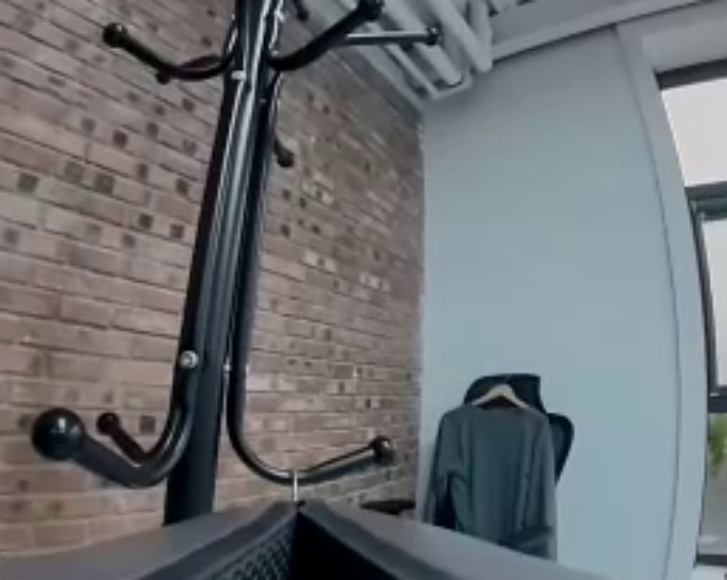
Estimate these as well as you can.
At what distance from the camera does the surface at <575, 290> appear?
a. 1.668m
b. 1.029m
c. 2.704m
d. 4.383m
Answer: a
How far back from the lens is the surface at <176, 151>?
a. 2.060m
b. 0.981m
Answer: b
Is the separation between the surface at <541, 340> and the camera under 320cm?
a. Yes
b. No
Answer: a
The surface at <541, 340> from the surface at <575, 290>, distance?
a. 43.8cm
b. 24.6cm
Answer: b
